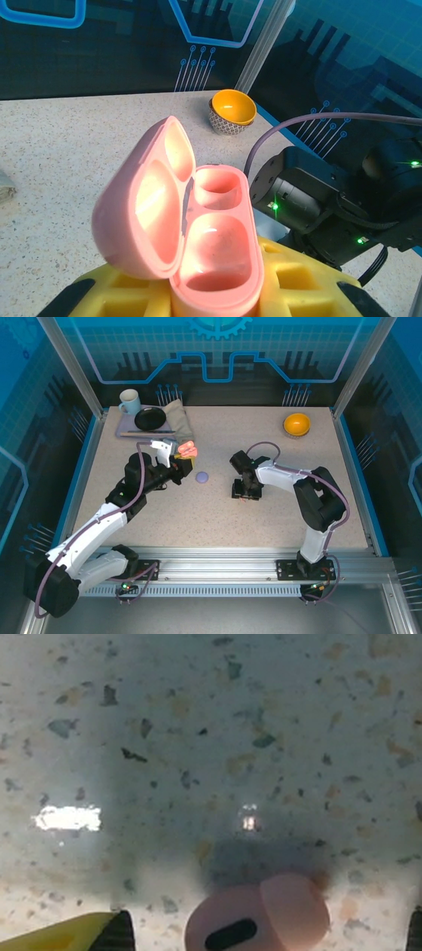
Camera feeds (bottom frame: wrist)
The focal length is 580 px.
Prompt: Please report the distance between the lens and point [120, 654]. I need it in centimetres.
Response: 8.5 centimetres

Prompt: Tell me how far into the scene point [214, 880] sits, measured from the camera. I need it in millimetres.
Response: 101 millimetres

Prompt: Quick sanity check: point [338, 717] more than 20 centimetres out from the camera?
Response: no

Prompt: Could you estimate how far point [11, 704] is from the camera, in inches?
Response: 3.6 inches

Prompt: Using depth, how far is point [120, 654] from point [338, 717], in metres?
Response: 0.033 metres

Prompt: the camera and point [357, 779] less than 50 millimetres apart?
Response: no

